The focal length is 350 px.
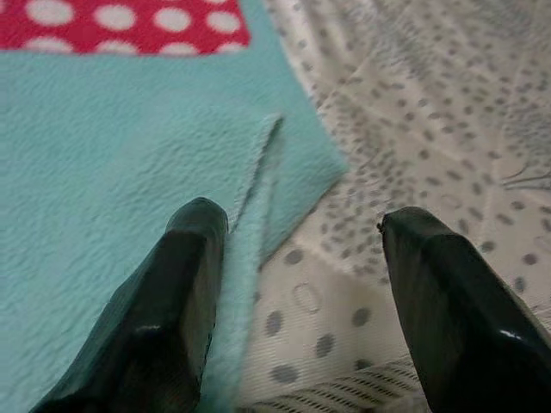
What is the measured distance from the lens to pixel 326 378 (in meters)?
0.109

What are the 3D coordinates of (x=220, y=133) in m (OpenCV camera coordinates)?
(-0.020, -0.025, 0.121)

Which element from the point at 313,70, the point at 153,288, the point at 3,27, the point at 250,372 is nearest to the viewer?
the point at 153,288

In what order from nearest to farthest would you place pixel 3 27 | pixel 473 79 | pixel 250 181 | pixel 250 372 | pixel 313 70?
1. pixel 250 372
2. pixel 250 181
3. pixel 3 27
4. pixel 313 70
5. pixel 473 79

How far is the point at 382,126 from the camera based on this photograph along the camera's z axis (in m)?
0.189

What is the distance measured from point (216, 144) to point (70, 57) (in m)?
0.087

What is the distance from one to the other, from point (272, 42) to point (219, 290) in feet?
0.504

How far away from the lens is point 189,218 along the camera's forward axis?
8.7 centimetres

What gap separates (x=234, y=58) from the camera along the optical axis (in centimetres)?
18.0

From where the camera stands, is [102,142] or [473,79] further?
[473,79]

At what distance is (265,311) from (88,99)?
108 millimetres

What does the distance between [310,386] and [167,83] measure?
0.441ft

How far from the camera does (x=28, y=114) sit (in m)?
0.127

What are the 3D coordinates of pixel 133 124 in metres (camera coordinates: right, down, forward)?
(-0.056, -0.031, 0.134)

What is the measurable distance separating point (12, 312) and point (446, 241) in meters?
0.107

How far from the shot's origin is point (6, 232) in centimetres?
10.0

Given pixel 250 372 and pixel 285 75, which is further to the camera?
pixel 285 75

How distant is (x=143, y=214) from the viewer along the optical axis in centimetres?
11.0

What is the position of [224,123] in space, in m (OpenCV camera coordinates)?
(-0.019, -0.028, 0.122)

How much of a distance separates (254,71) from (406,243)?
0.129 meters

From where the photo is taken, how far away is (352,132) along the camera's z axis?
0.178 meters

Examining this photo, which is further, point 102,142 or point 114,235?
point 102,142

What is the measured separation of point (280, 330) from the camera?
11.1 centimetres
